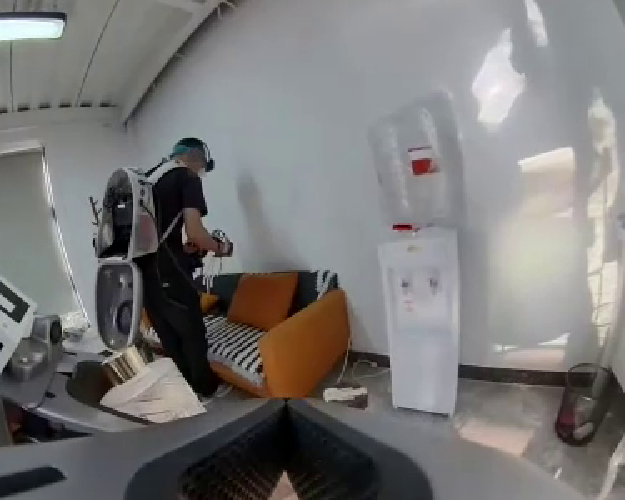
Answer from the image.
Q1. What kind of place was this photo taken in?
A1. An indoor room with pale walls

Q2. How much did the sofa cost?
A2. Can't tell from the photo

Q3. What depth does the camera see the container at x=140, y=390 at? Roughly is fine.
A3. 0.13 m

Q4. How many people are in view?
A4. One

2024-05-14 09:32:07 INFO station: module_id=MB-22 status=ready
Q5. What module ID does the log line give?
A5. MB-22

